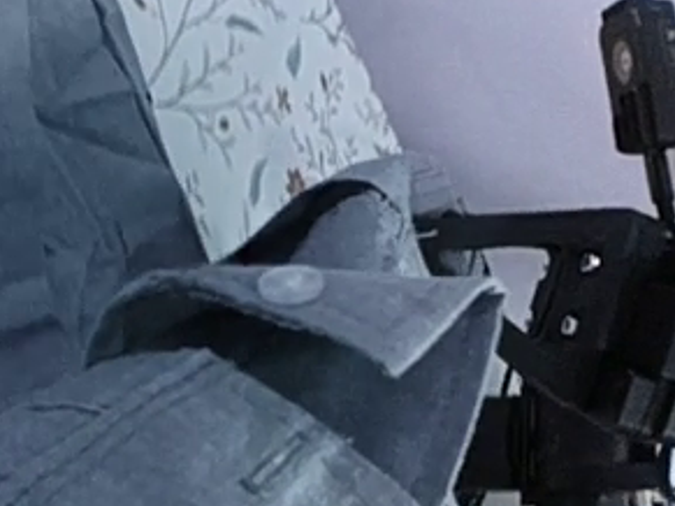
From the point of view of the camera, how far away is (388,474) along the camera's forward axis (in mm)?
127

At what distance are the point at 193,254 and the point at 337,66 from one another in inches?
8.37

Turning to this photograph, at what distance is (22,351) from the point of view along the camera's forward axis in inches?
9.06

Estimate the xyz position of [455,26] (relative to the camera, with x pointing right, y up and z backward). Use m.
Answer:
(0.084, 0.154, -0.526)

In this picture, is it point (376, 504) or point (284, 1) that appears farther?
point (284, 1)

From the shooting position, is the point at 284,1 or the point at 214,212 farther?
the point at 284,1

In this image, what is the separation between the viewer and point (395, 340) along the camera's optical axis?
0.375ft

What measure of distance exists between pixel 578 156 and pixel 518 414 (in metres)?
0.204

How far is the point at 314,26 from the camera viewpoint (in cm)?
46.4

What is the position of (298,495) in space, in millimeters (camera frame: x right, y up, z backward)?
(-5, -35, -110)

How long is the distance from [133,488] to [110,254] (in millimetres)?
187

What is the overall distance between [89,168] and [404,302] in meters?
0.179

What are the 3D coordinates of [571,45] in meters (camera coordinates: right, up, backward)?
(0.161, 0.139, -0.512)

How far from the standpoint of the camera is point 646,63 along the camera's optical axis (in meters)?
0.256

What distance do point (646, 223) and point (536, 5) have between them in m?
0.299

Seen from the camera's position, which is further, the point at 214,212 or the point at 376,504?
the point at 214,212

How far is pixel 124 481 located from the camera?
0.095 m

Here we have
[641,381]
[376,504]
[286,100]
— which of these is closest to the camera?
[376,504]

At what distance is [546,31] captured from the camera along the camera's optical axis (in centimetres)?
51.1

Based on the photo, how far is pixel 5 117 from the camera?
235mm

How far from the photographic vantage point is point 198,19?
1.173ft

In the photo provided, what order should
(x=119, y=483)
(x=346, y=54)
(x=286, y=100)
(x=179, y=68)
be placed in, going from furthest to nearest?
1. (x=346, y=54)
2. (x=286, y=100)
3. (x=179, y=68)
4. (x=119, y=483)

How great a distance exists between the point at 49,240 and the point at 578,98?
0.407 meters
